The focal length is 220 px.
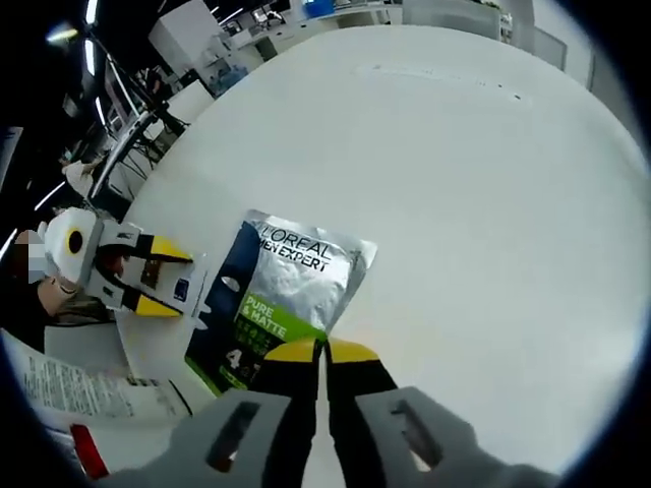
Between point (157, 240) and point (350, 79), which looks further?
point (350, 79)

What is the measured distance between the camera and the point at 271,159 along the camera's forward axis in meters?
0.218

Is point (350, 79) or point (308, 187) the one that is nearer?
point (308, 187)

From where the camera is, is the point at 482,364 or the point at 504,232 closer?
the point at 482,364

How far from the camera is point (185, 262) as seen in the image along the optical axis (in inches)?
7.50

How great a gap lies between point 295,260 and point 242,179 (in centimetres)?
12.8

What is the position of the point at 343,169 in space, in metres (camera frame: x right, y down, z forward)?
(0.017, -0.064, 0.176)

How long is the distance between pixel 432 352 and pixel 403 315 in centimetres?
2.9

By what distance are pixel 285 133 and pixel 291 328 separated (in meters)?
0.216

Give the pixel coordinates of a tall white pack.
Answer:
[80,391]

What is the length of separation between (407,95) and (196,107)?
2.097 m

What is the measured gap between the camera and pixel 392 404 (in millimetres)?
49

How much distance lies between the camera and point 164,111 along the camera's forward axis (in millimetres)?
421

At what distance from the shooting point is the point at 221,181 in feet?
0.774

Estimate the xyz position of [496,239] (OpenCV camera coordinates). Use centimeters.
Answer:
(11.6, -0.3, 10.9)

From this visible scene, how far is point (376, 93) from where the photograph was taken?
21.7 cm

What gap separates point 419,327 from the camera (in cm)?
10.8

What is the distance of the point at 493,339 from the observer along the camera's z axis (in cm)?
8.7
